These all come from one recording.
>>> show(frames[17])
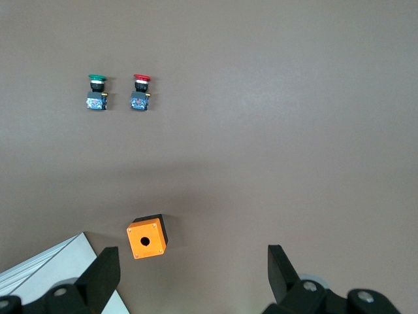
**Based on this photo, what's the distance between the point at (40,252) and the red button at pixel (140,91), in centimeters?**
50.1cm

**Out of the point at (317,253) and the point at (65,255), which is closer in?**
The point at (65,255)

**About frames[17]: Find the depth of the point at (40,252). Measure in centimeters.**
66.1cm

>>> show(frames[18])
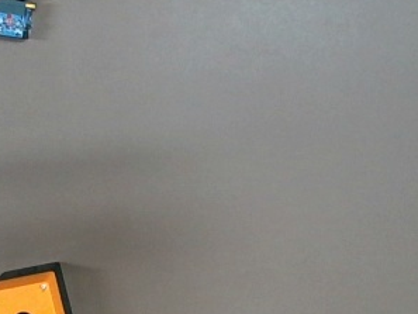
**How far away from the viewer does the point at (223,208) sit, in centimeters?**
63.7cm

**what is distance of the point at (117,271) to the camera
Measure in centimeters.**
64.1cm

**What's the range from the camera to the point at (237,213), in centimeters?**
63.9cm

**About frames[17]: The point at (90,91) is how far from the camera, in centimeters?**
60.5cm

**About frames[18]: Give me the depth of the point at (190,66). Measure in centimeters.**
60.8cm

